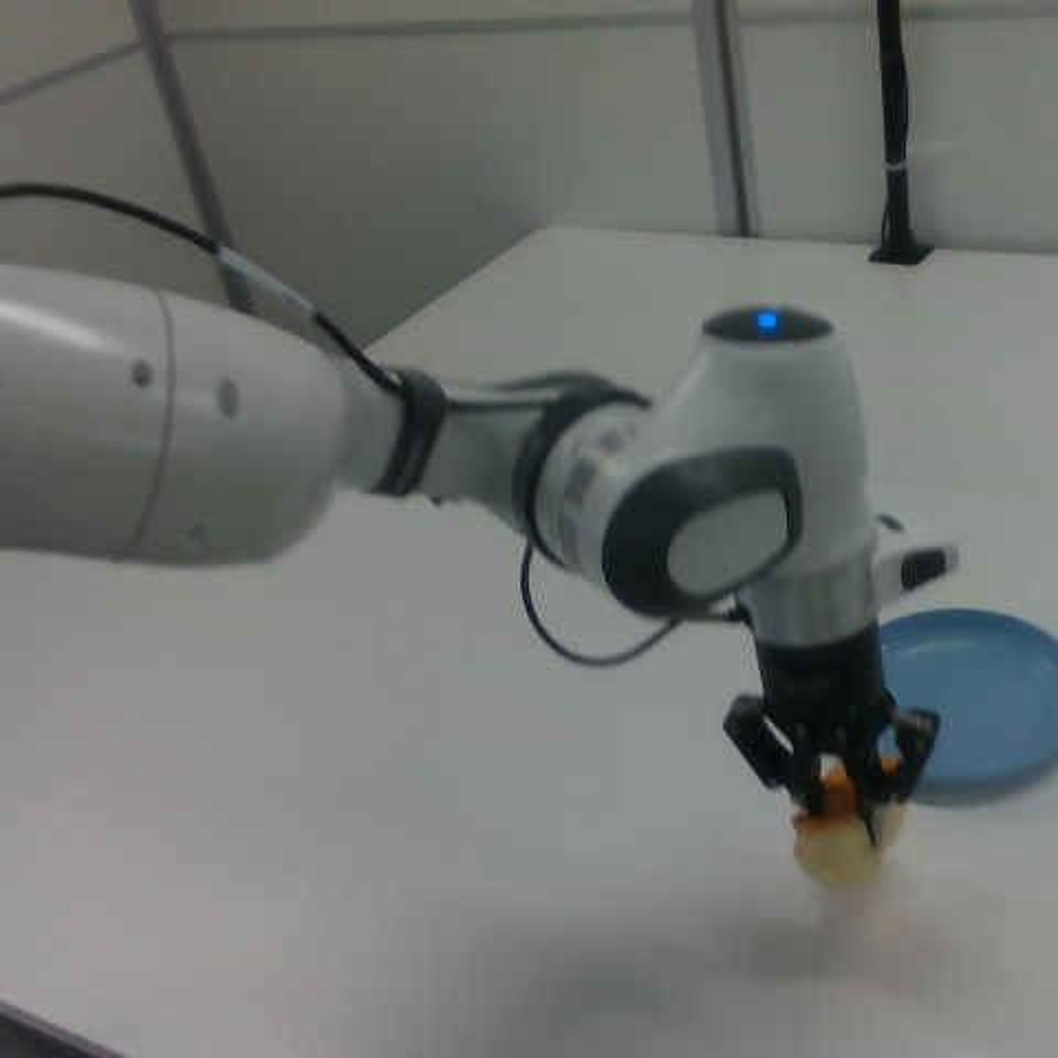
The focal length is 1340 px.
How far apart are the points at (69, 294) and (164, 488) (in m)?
0.078
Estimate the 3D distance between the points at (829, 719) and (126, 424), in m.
0.458
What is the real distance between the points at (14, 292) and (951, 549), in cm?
49.5
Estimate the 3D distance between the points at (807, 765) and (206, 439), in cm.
44.9
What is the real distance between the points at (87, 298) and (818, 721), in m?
0.481
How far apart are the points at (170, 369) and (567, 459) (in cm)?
22.8
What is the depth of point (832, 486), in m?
0.700
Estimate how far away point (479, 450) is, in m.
0.712
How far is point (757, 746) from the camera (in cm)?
84.3
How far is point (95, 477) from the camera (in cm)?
48.5
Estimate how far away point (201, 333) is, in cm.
51.1
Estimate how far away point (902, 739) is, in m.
0.807
